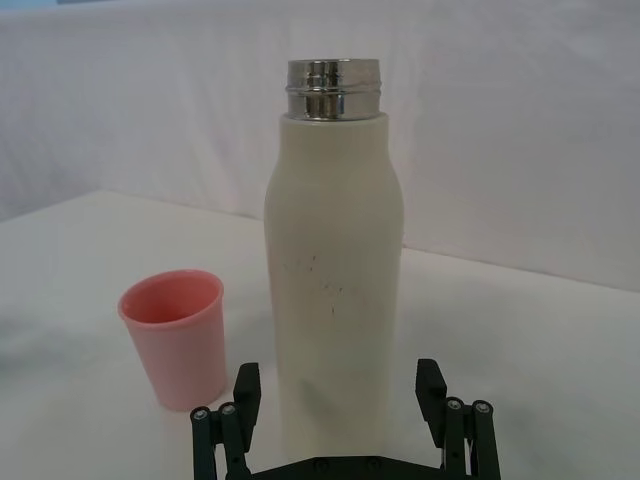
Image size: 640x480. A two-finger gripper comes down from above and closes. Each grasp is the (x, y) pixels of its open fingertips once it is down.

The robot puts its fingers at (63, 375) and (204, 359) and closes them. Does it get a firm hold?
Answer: No

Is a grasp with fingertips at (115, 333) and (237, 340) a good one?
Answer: Yes

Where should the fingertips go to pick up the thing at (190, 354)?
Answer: [[110, 347], [242, 312]]

